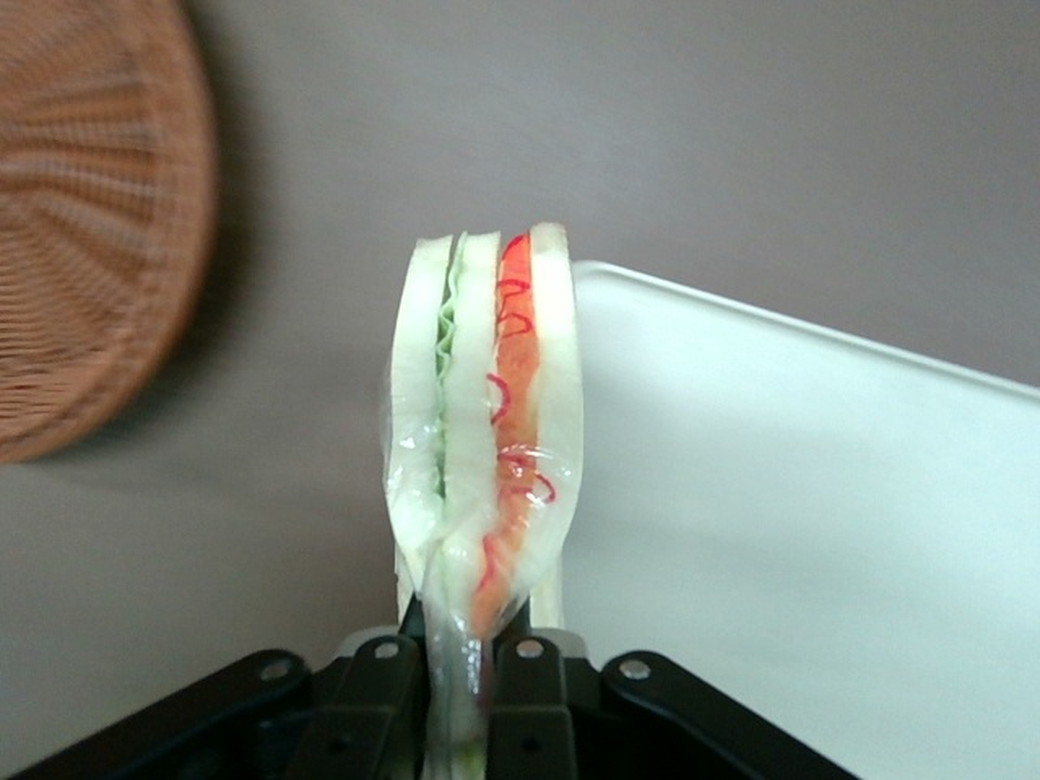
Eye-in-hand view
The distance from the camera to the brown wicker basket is 29.9cm.
